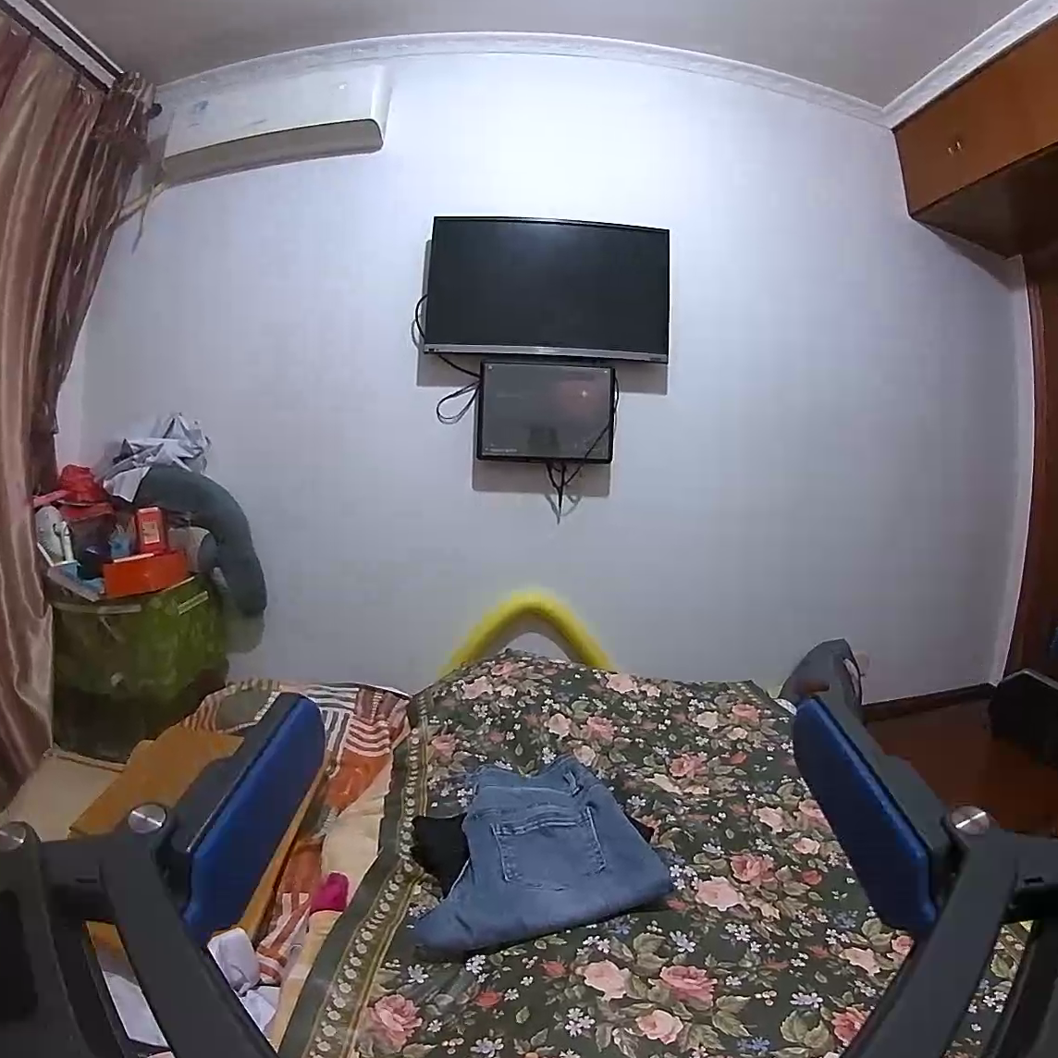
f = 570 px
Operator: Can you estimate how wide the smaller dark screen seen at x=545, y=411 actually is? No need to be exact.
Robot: 0.4 m
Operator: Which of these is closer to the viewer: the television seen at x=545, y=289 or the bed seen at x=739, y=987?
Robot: the bed
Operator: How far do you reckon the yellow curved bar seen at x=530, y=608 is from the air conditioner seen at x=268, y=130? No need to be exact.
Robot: 1.8 m
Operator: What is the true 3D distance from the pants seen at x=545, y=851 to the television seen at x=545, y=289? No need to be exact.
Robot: 1.5 m
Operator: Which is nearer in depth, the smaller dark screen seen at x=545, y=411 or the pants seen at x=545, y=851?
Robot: the pants
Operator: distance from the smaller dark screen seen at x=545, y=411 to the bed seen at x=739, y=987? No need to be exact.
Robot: 1.5 m
